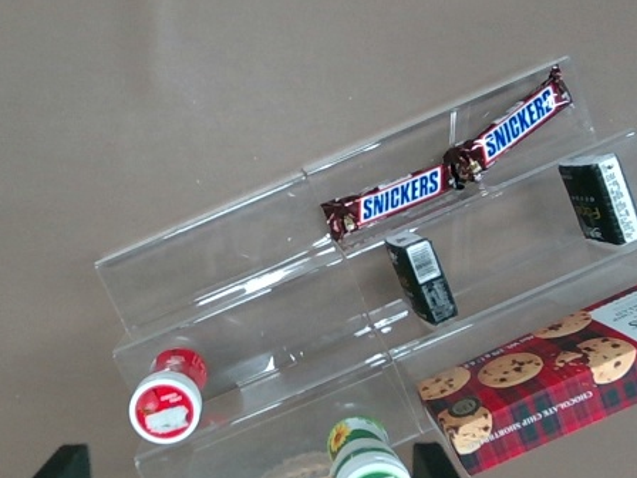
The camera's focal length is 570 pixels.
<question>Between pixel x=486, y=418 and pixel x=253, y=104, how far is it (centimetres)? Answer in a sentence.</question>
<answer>I get 36.1 centimetres.</answer>
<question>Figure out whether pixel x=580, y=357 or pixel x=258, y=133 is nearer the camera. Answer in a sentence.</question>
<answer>Pixel x=580, y=357 is closest.</answer>
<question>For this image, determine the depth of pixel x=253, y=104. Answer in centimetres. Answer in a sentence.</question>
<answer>Pixel x=253, y=104 sits about 56.3 centimetres away.</answer>
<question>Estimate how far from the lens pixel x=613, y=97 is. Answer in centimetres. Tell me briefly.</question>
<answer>60.5 centimetres or so.</answer>
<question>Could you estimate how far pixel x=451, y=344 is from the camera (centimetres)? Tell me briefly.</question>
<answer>About 46.3 centimetres.</answer>
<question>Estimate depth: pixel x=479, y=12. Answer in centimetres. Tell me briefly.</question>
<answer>Depth: 58.0 centimetres.</answer>
